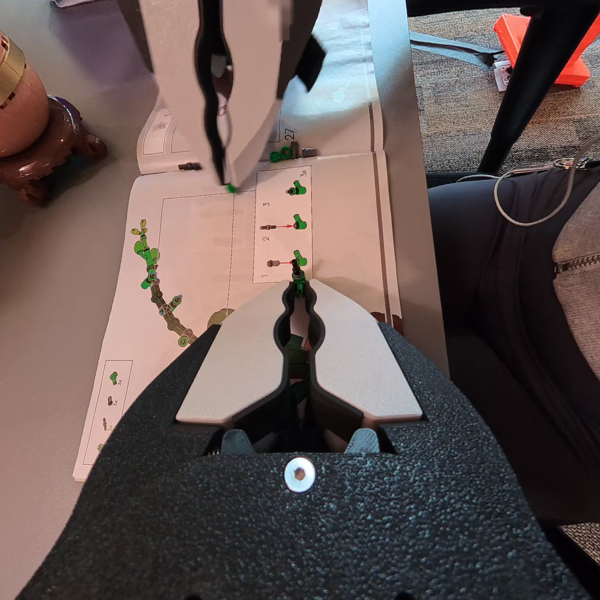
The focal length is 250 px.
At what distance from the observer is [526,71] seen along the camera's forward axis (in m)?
0.283

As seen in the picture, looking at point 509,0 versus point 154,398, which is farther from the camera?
point 509,0

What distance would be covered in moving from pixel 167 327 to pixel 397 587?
0.151 metres

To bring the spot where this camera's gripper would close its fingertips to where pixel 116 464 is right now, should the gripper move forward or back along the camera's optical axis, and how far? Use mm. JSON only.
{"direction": "back", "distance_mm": 89}

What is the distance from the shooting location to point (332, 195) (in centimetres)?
16.1

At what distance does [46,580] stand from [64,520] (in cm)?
13.8

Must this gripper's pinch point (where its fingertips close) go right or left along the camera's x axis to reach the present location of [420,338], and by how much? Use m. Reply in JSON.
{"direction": "right", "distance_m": 0.063}

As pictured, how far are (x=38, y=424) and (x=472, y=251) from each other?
0.369m

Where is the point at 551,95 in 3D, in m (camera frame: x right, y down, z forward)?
(0.951, -0.775, 0.952)

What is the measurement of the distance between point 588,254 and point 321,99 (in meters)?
0.215

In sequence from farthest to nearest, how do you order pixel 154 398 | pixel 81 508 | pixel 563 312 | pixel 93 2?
pixel 93 2, pixel 563 312, pixel 154 398, pixel 81 508

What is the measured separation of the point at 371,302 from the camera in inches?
5.48

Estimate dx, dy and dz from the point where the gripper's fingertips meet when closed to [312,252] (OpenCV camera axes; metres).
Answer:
(0.007, -0.020, 0.008)

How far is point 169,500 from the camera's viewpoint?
47mm

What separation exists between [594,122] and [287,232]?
4.648 ft

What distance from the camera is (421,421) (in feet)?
0.207

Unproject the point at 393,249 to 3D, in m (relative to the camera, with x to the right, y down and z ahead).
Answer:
(0.054, -0.029, 0.146)

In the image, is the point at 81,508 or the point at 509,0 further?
the point at 509,0

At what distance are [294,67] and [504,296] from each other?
9.78 inches

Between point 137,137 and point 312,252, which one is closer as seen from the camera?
point 312,252

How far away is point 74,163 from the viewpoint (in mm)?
202

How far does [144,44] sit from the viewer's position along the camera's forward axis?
0.375ft

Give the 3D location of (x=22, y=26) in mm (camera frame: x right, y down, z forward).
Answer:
(-299, -295, 271)

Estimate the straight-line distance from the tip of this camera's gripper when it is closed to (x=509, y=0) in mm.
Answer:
309

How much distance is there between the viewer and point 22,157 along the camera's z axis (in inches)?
6.76

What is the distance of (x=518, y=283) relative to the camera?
225mm

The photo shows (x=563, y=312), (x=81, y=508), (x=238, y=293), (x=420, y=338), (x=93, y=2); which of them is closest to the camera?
(x=81, y=508)
